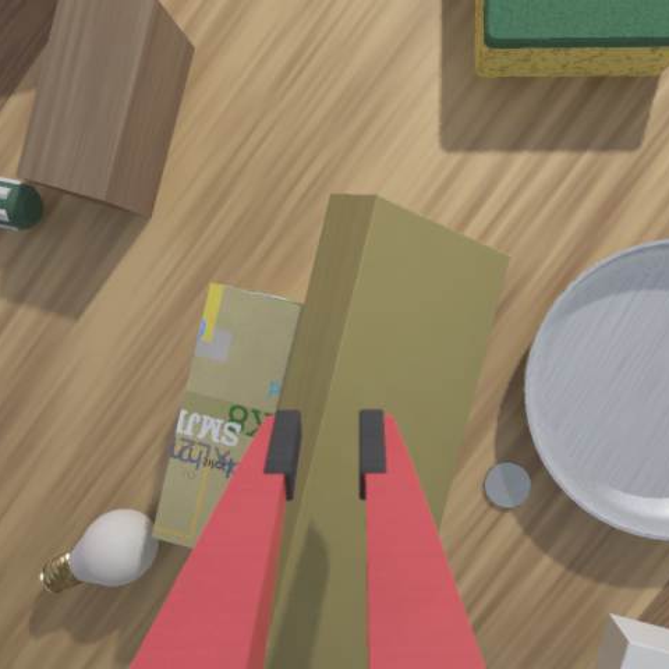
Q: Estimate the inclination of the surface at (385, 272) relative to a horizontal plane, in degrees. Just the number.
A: 46
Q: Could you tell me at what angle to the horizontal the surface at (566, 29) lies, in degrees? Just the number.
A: 0
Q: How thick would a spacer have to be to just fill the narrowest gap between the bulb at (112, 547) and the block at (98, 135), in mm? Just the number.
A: 119
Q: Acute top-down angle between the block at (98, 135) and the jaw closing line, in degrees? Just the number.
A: 74
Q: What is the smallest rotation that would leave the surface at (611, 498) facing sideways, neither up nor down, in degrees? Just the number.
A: 54
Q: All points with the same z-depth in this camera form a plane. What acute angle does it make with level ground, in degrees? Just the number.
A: 7
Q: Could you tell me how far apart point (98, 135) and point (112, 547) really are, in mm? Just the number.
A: 151
